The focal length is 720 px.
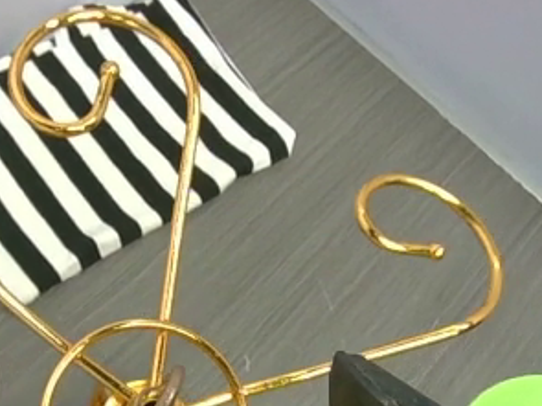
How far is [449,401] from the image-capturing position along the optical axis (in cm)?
58.1

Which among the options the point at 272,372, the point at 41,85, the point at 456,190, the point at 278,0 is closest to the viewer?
the point at 272,372

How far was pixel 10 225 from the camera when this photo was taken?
526 millimetres

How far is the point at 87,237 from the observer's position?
0.54m

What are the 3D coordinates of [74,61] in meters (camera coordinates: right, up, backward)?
(-0.169, 0.121, -0.615)

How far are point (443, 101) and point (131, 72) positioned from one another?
321 mm

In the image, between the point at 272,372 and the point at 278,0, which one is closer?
the point at 272,372

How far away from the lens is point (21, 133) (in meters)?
0.57

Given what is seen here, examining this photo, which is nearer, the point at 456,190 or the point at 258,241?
the point at 258,241

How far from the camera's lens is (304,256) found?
605 mm

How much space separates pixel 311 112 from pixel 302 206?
0.332 ft

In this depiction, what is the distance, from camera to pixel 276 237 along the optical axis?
0.60 metres

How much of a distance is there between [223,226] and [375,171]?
0.16 meters

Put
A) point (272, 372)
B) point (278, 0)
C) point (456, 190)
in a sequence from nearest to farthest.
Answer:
1. point (272, 372)
2. point (456, 190)
3. point (278, 0)

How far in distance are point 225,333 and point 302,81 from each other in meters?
0.27

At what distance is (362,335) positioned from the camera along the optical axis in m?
0.59

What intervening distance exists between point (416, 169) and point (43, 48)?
350mm

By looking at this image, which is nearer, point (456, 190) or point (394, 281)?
point (394, 281)

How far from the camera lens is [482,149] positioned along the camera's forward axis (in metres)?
0.72

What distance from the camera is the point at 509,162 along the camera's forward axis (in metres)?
0.74

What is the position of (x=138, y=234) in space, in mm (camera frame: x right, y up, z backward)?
(-104, -25, -558)

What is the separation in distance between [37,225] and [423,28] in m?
0.44

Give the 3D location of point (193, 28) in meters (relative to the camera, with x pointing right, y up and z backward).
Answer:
(-0.071, 0.156, -0.664)
